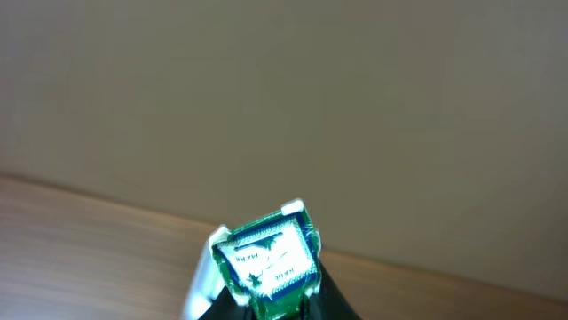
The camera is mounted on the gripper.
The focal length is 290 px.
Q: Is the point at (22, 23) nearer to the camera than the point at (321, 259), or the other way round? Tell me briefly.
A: The point at (22, 23).
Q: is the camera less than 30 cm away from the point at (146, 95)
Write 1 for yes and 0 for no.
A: 0
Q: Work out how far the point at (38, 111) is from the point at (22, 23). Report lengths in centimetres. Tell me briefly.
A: Estimated: 12.8 cm.
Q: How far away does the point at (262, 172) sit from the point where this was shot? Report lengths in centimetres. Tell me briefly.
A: Roughly 42.1 cm from the viewpoint.
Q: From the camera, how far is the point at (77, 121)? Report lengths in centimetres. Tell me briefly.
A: Approximately 42.5 cm.
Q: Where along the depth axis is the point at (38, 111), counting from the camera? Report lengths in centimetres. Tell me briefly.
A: It's roughly 42.6 cm from the lens.
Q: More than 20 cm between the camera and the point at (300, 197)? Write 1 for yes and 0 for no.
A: 1
